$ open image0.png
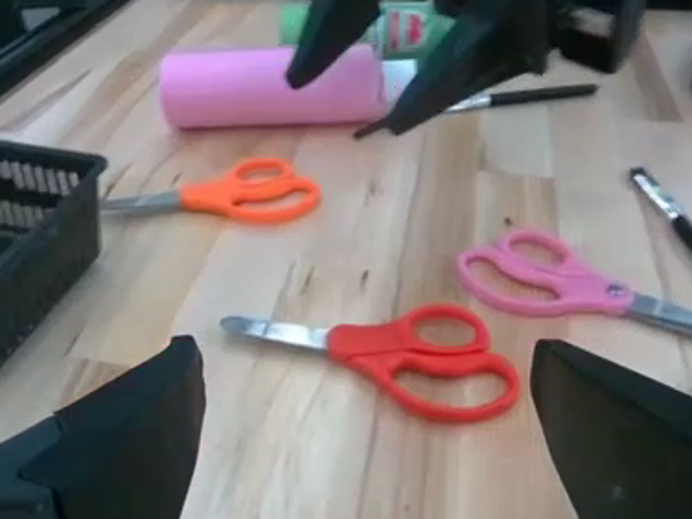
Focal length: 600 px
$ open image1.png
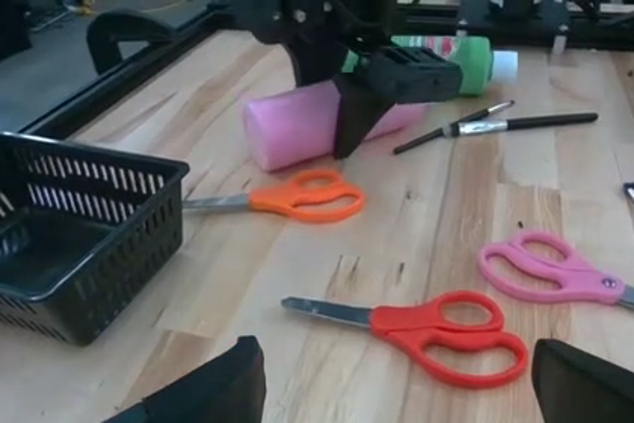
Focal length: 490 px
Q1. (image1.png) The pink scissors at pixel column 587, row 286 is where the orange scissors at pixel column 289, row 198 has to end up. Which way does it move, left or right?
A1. Right

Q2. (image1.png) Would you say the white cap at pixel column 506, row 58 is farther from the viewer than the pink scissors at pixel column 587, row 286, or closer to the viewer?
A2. Farther

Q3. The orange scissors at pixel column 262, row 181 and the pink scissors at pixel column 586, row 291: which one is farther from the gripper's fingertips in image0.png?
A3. The orange scissors

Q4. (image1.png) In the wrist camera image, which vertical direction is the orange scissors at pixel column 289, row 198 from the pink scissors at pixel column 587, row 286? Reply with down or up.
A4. Up

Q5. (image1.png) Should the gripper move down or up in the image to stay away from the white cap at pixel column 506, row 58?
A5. Down

